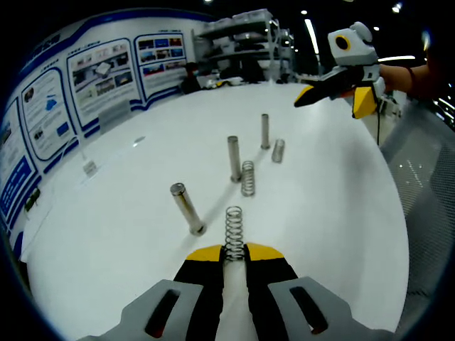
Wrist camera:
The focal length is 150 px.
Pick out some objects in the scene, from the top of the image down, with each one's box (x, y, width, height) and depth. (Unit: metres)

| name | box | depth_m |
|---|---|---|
| metal storage shelf | [208, 49, 61, 11] | 1.903 |
| metal rod | [261, 114, 9, 35] | 0.222 |
| metal rod | [228, 136, 14, 47] | 0.159 |
| metal rod | [272, 139, 13, 24] | 0.213 |
| metal rod | [170, 183, 36, 53] | 0.130 |

